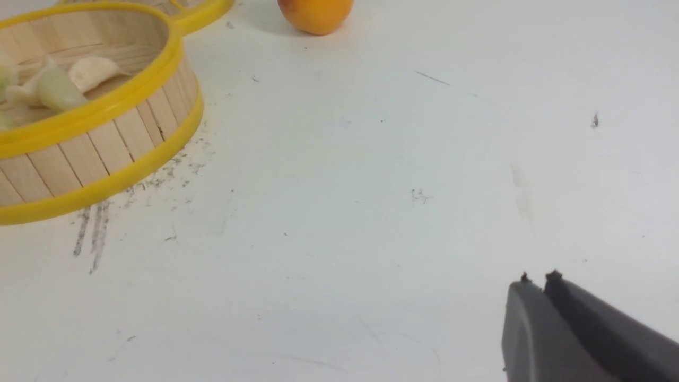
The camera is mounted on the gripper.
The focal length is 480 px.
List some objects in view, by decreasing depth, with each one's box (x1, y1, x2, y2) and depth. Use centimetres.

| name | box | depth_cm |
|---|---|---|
| dumpling | [0, 49, 18, 102] | 40.8 |
| dumpling | [68, 56, 131, 93] | 38.2 |
| dumpling | [5, 55, 58, 106] | 36.6 |
| dumpling | [37, 66, 88, 111] | 35.3 |
| dumpling | [0, 113, 17, 132] | 34.0 |
| round bamboo steamer basket | [0, 3, 204, 225] | 31.0 |

